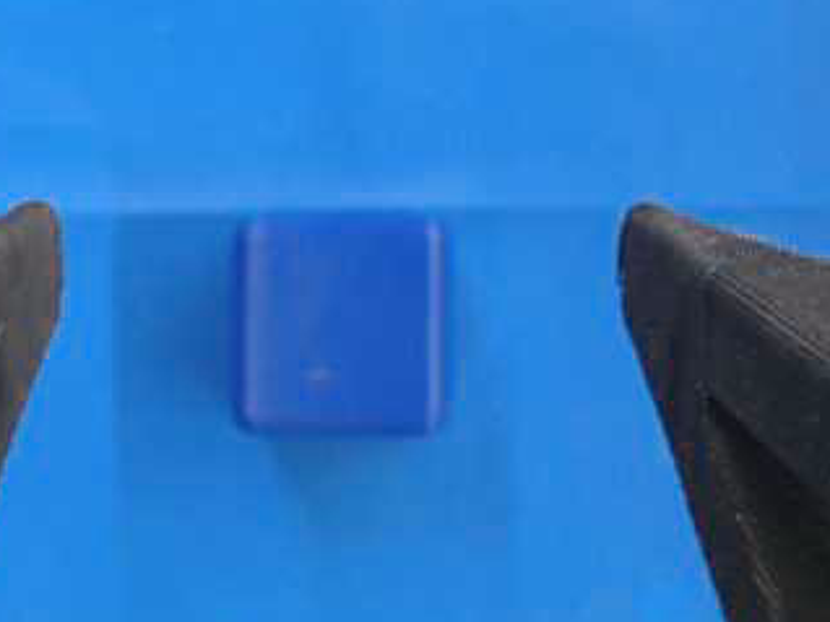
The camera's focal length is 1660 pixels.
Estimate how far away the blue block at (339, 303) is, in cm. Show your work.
Real size ~ 4.1 cm
Opposite edges: (339, 214), (339, 435)
Size in pixels = 435 - 214 = 221 px
Distance from the camera = focal length * real size / size in pixels = 1660 * 4.1 / 221 = 30.8 cm
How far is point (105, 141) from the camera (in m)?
0.356
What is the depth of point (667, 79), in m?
0.352
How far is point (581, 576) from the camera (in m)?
0.345
